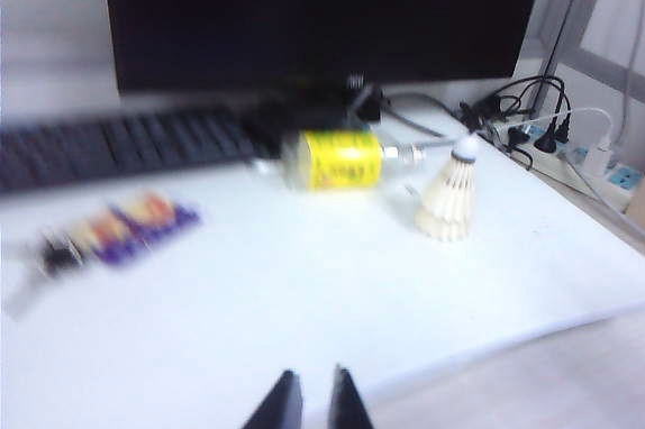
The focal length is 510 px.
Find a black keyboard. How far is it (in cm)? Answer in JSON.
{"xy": [61, 153], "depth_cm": 51.8}
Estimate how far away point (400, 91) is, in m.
0.828
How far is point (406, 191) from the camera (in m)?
0.617
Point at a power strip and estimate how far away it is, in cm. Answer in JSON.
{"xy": [620, 181], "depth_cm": 78.8}
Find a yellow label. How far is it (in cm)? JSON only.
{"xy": [345, 156], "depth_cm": 56.5}
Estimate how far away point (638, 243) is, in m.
0.714
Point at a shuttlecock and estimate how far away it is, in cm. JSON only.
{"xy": [443, 218], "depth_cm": 53.2}
